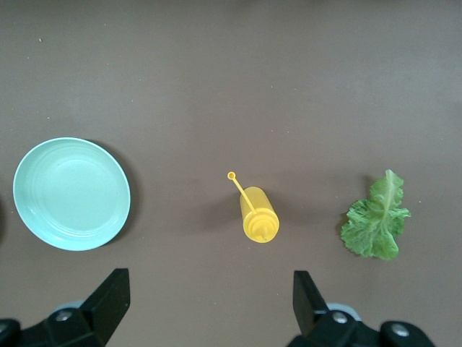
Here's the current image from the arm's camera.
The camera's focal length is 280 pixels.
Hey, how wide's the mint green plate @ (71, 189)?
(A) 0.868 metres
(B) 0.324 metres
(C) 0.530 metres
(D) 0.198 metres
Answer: (D) 0.198 metres
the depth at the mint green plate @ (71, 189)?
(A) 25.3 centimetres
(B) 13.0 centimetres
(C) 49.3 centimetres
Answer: (C) 49.3 centimetres
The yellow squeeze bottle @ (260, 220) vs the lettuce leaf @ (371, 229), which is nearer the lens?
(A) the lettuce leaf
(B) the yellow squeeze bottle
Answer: (B) the yellow squeeze bottle
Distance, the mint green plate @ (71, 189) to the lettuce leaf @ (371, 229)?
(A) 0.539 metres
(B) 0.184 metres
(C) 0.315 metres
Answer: (A) 0.539 metres
